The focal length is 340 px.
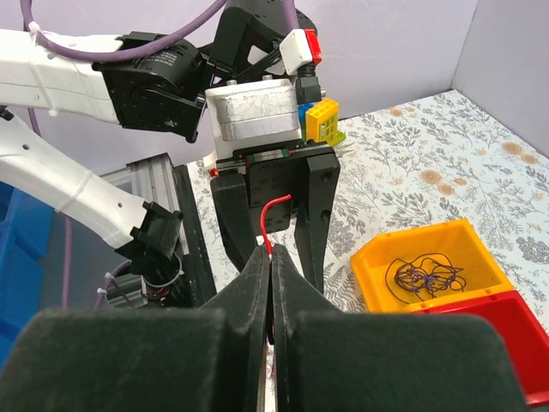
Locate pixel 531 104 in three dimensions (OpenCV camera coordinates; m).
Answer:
(0.522, -0.215, 0.678)

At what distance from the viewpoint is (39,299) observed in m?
0.56

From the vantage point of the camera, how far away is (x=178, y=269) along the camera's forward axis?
21.73 inches

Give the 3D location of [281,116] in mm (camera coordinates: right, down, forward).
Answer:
(4, -49, 178)

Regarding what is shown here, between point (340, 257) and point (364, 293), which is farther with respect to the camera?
point (340, 257)

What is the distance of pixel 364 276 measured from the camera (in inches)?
19.69

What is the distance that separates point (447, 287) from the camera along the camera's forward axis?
0.51 meters

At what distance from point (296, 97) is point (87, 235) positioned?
60.5 centimetres

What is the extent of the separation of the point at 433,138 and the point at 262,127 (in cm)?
67.8

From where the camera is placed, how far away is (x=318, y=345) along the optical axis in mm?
32

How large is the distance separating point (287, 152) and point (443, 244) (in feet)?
1.33

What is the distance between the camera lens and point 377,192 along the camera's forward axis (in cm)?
65.4

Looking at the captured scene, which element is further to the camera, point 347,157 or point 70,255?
point 347,157

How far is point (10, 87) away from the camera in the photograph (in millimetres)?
281

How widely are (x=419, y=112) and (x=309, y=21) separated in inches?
25.89

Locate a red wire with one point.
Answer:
(262,226)

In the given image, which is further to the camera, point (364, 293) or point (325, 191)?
point (364, 293)

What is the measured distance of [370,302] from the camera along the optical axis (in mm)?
478
